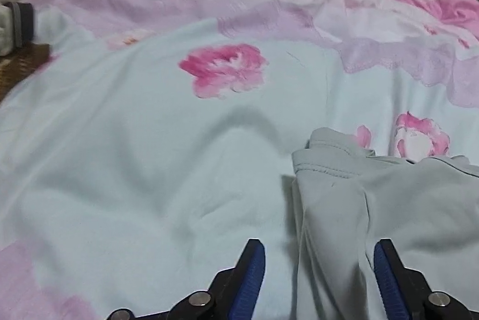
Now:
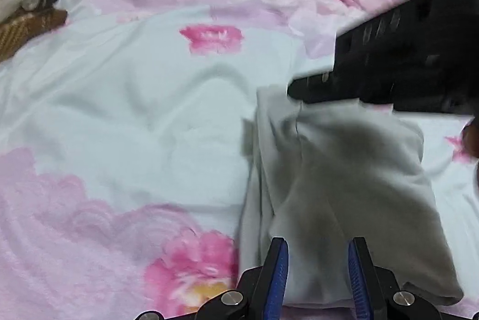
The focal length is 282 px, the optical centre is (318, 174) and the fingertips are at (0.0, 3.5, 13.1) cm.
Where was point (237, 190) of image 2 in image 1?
[282, 293]
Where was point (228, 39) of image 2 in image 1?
[244, 66]
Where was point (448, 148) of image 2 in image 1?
out of view
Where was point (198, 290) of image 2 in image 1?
out of view
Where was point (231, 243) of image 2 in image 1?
out of view
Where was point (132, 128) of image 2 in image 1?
[136, 216]
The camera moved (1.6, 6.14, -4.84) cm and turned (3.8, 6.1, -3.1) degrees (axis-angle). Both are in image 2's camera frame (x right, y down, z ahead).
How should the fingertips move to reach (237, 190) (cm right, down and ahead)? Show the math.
Match in image 1: (282, 293)
Lens distortion: small
Without the rotation = (282, 293) rotated by (-3.8, -6.1, 3.1) degrees = (242, 315)
Parallax in y = 315 - 190 = 125 px
Pixels from centre = 315 - 174 = 141 px
Depth = (focal length * move down - pixels from centre * move ahead) / parallax = (282 * 6.14 - 141 * (-4.84)) / 125 = (1731.48 - (-682.44)) / 125 = 2413.92 / 125 = 19.3 cm
Right of the camera ~ -5.7 cm
Down from the camera ~ 1.1 cm
From the fingertips = (right, down, depth) - fingertips = (-5.7, 1.1, 19.3) - (0.0, 3.5, 13.1) = (-5.7, -2.4, 6.2) cm
Would closing now pinch that exact spot? no
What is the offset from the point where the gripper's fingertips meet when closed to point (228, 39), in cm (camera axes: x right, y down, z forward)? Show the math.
Match in image 1: (244, 66)
Lens distortion: too large to triangulate
Estimated depth ~ 25.3 cm
Right of the camera ~ -9.2 cm
Down from the camera ~ -13.6 cm
From the fingertips = (right, down, depth) - fingertips = (-9.2, -13.6, 25.3) - (0.0, 3.5, 13.1) = (-9.2, -17.1, 12.2) cm
Would closing now pinch that exact spot? no
